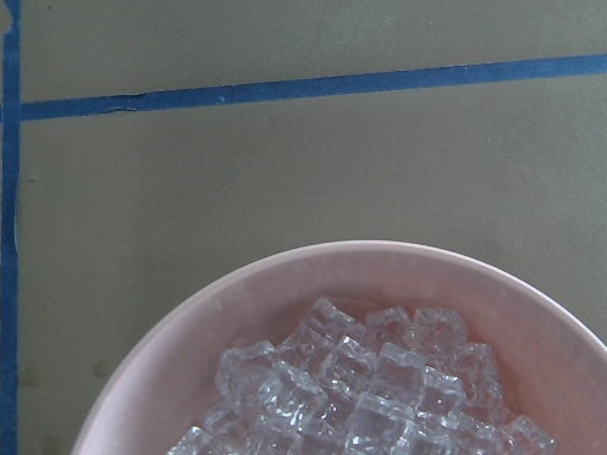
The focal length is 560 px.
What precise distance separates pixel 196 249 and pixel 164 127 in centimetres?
6.8

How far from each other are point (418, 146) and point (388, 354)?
4.46 inches

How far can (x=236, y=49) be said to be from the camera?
306mm

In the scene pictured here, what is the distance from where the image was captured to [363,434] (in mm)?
229

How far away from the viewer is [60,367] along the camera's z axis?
291mm

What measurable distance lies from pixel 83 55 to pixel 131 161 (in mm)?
66

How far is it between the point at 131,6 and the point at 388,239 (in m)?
0.189

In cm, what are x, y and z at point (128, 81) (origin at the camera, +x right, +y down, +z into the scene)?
(-9.4, -7.9, 30.9)

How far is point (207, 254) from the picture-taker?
0.293 m

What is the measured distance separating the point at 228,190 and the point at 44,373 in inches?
5.19

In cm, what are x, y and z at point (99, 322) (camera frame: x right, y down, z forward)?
(-10.4, 4.9, 29.3)

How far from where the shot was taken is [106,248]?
0.297 meters

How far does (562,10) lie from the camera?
29.5cm

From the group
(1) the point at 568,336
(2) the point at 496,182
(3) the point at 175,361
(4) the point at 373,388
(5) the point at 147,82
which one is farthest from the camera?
(5) the point at 147,82

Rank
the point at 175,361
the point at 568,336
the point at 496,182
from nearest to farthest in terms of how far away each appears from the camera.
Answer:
the point at 568,336 < the point at 175,361 < the point at 496,182

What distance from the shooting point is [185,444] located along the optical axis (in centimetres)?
24.0

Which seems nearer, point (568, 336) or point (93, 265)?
point (568, 336)

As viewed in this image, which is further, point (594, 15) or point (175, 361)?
point (594, 15)

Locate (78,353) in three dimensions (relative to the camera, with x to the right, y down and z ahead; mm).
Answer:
(-114, 64, 291)

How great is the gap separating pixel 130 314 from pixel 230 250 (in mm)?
60

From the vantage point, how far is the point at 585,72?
29.0 centimetres

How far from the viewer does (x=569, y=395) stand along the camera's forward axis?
0.207m

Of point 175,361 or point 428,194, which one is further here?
point 428,194
